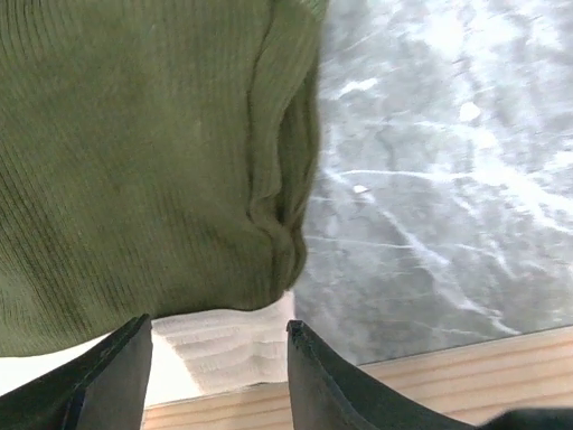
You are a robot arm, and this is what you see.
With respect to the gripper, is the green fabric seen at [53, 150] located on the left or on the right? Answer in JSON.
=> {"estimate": "left"}
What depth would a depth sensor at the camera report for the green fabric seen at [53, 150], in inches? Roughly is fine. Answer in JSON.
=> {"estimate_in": 6}
